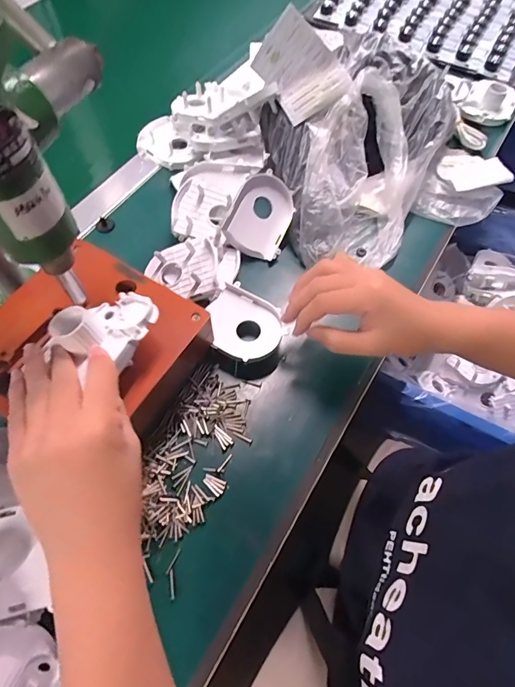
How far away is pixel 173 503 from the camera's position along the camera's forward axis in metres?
0.32

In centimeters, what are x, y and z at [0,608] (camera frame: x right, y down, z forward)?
(-16.2, 16.7, 25.3)

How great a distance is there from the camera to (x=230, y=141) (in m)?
0.47

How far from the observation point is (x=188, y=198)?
43.8 centimetres

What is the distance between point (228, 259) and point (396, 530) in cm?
29.8

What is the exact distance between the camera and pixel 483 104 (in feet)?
1.77

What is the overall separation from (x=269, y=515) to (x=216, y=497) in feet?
0.15

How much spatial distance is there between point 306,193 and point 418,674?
390mm

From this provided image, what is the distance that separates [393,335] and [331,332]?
0.153 ft

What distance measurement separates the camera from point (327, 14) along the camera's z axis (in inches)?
25.56

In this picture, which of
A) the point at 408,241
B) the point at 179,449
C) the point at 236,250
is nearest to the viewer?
the point at 179,449

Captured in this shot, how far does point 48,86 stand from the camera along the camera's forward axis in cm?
20.9

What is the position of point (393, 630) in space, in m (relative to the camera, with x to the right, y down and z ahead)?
(0.084, 0.177, 0.248)

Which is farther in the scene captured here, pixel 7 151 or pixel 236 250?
pixel 236 250

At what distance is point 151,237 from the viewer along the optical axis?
0.56 meters

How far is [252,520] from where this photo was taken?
324 mm

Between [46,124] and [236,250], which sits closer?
[46,124]

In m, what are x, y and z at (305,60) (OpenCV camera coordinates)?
(0.054, -0.317, 0.449)

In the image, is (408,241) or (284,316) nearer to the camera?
(284,316)

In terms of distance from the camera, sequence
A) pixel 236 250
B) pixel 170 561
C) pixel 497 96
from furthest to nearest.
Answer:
pixel 497 96, pixel 236 250, pixel 170 561

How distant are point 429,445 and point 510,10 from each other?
0.72m

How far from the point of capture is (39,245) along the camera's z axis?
0.22 m

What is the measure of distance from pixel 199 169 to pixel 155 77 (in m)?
1.35
